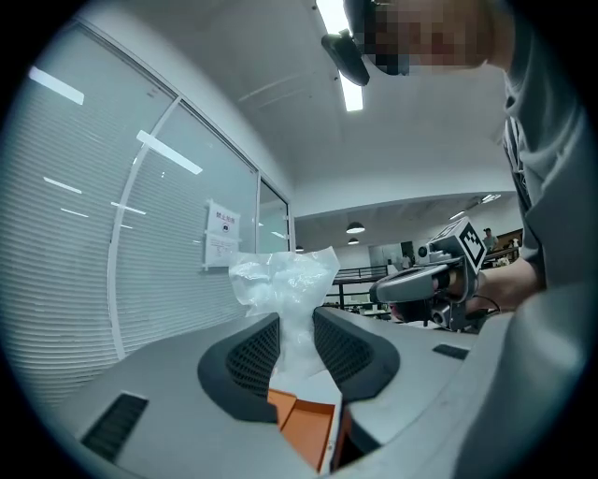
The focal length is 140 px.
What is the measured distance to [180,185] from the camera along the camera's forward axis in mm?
697

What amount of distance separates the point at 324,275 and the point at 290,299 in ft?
0.117

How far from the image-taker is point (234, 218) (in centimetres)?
114.6

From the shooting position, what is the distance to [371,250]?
5.999 metres

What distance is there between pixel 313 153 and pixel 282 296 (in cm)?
312.9

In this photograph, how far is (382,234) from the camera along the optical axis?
5.459 meters

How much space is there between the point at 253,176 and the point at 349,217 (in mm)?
4611

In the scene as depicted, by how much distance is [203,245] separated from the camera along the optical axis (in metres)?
0.836

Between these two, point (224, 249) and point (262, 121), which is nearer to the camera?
point (224, 249)

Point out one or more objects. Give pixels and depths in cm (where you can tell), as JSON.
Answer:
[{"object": "orange box", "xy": [305, 425]}, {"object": "bag", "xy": [279, 285], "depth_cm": 11.7}]

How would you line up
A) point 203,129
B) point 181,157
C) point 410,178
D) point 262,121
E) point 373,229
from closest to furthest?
point 181,157 < point 203,129 < point 262,121 < point 410,178 < point 373,229

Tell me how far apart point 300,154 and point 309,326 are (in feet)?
10.597

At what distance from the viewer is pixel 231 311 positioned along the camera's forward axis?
0.962m

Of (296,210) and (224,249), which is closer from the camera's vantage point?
(224,249)

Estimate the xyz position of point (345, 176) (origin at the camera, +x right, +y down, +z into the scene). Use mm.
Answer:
(838, -1137, 2363)

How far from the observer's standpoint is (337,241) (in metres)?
5.927

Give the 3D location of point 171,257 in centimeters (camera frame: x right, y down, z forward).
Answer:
(-70.5, 10.4, 61.9)

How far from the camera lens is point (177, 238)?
666 millimetres
